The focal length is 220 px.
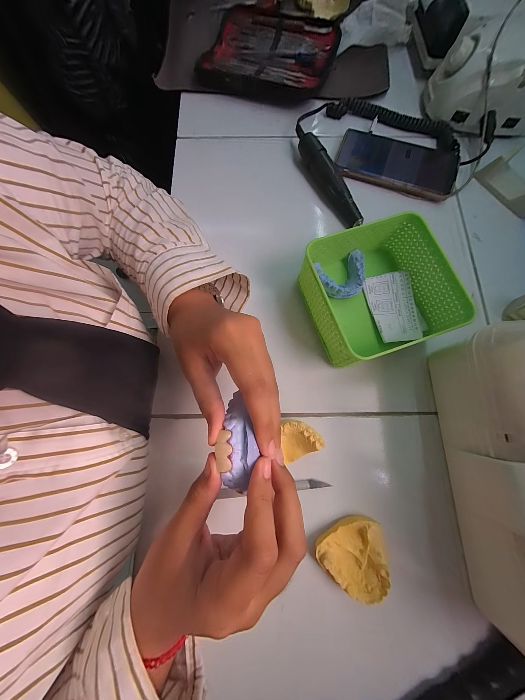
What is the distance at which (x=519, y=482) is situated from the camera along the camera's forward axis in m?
0.161

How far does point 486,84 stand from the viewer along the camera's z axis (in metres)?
0.286

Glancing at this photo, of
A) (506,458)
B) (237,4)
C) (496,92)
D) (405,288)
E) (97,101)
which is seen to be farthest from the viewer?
(97,101)

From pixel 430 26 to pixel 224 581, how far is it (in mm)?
681

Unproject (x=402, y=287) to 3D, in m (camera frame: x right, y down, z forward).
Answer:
(0.163, -0.073, 0.262)

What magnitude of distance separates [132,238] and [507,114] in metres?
0.513

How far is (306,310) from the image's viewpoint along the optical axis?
0.892ft

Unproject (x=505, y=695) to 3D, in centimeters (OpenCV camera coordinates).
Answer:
(19.5, 27.8, 18.1)

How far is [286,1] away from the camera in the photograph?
390 mm

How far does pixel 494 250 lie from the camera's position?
0.295 m

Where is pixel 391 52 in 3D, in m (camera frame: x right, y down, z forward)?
(0.213, -0.493, 0.372)

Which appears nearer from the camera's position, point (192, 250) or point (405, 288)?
point (192, 250)

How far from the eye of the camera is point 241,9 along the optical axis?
0.377 meters

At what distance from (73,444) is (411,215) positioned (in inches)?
13.85

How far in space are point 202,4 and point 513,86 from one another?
1.700ft

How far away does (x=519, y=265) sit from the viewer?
0.287m

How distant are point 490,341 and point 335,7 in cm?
59.8

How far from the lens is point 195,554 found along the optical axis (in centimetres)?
13.1

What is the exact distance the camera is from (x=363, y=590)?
201mm

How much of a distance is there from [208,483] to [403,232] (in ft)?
1.011

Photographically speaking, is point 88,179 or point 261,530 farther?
point 88,179

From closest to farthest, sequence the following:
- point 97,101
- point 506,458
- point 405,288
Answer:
1. point 506,458
2. point 405,288
3. point 97,101

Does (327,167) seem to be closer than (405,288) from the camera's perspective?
No
